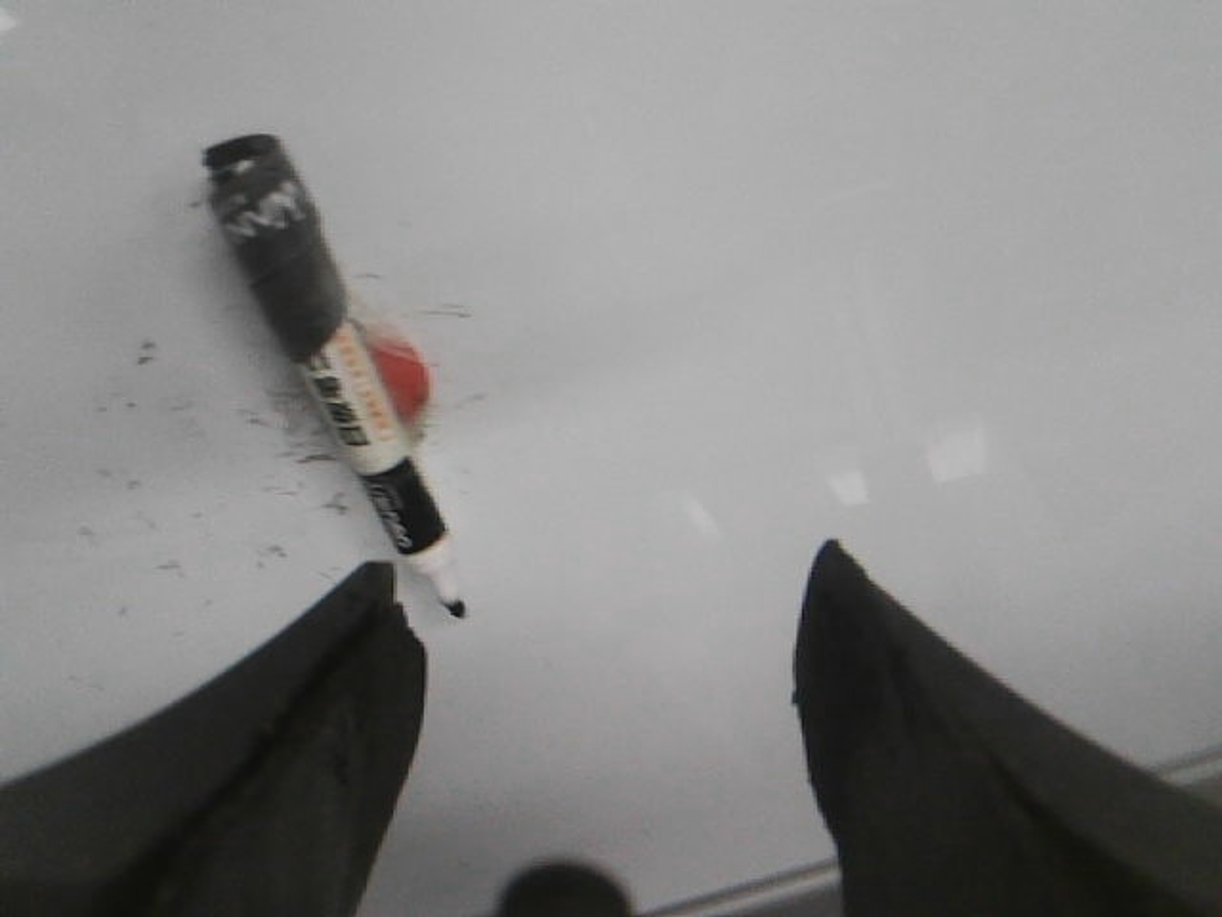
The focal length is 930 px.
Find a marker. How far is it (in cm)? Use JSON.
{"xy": [260, 201], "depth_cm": 19.2}
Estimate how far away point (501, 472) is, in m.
0.271
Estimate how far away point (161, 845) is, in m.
0.062
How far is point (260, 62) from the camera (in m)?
0.206
